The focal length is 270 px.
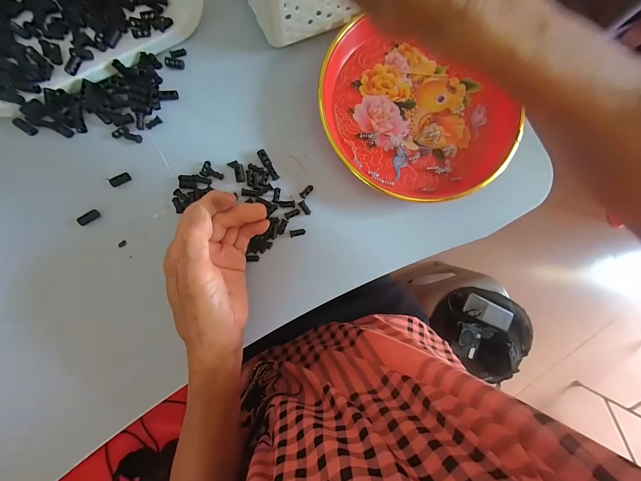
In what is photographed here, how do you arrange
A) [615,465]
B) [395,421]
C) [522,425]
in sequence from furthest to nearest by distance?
[395,421] → [522,425] → [615,465]

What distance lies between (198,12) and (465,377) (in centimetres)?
43.8

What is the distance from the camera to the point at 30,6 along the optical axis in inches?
10.92

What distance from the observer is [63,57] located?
0.876 feet

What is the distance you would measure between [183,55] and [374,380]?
15.86 inches

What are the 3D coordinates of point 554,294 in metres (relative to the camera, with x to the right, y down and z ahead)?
(1.065, 0.244, 1.234)

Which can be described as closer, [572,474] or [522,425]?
[572,474]

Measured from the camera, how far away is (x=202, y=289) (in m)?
0.197

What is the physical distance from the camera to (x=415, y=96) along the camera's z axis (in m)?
0.312

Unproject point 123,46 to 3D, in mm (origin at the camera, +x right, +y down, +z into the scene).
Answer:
(-202, -199, 277)

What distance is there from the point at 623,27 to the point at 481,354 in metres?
1.514

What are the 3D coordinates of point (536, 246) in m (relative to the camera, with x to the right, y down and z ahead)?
(1.020, 0.026, 1.280)

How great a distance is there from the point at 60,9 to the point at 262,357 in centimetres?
46.5

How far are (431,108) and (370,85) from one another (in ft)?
0.249

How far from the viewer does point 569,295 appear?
1.182 m

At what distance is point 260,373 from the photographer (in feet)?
1.256

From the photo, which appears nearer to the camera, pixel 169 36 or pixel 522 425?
pixel 522 425

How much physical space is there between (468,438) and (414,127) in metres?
0.291

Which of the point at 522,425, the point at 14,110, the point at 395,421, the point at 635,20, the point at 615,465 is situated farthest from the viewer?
the point at 635,20

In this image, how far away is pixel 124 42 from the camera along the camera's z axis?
278 millimetres

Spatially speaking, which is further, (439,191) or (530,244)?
(530,244)

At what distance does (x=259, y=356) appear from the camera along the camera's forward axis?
0.406 m

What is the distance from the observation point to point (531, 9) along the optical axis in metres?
0.141
